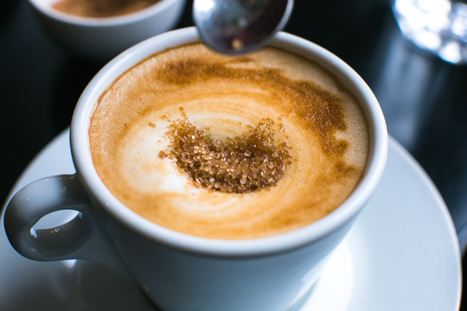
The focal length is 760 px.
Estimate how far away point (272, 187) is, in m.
0.224
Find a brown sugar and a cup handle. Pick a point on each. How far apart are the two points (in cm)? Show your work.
Brown sugar: at (228, 158), depth: about 23.5 cm
Cup handle: at (63, 235), depth: about 23.5 cm
Offset across the image: about 5.6 cm
Depth offset = 23.5 - 23.5 = 0.0 cm
Distance = sqrt(offset across the image^2 + depth offset^2) = sqrt(5.6^2 + 0.0^2) = 5.6 cm
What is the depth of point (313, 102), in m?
0.248
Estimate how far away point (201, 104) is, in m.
0.247
